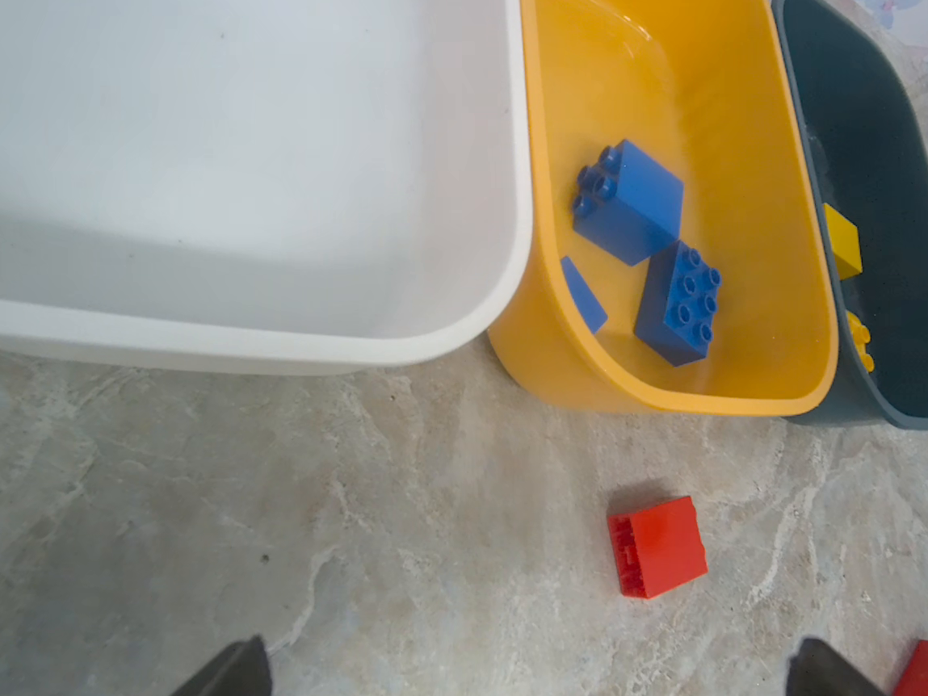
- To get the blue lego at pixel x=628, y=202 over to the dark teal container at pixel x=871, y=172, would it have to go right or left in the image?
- right
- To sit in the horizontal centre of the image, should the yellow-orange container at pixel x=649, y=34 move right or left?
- left
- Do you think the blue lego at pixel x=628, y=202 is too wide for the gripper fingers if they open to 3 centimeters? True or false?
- true
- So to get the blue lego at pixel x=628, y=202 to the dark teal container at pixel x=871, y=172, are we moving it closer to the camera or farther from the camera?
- farther
